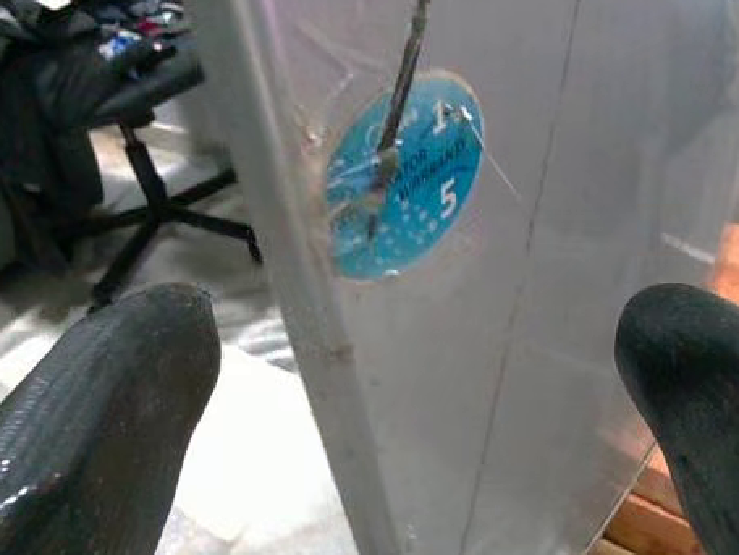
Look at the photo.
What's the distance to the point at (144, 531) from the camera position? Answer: Roughly 7.8 cm from the viewpoint.
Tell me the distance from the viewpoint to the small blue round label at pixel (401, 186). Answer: It's 21.5 cm away.
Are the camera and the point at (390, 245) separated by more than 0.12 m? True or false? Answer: True.
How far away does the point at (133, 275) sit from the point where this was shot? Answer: Maybe 141.1 cm.
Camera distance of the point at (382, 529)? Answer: Maybe 30.9 cm.
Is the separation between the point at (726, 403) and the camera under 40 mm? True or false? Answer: False.
